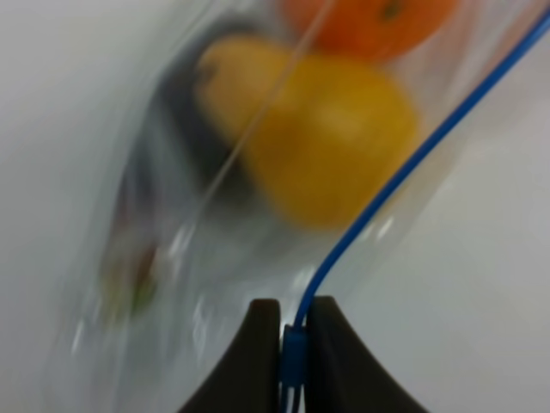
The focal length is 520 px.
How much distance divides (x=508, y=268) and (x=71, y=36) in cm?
25.4

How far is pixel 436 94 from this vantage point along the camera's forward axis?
222 mm

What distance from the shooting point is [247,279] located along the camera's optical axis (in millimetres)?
240

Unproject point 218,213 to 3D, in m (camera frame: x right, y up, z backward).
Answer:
(-0.026, -0.005, -0.247)

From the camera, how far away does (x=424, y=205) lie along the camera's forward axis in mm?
217

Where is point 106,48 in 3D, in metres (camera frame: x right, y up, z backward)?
(-0.090, 0.083, -0.284)

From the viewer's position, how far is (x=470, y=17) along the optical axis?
21.9cm

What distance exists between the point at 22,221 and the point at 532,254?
0.253 m

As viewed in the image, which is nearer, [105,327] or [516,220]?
[516,220]

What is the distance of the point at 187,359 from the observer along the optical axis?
24.5 centimetres

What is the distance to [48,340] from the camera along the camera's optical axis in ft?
0.901

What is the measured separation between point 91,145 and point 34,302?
8.9 cm

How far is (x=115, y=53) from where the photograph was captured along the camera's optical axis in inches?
11.05

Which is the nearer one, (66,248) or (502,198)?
(502,198)

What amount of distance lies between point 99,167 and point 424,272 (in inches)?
6.73

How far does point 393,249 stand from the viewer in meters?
0.219
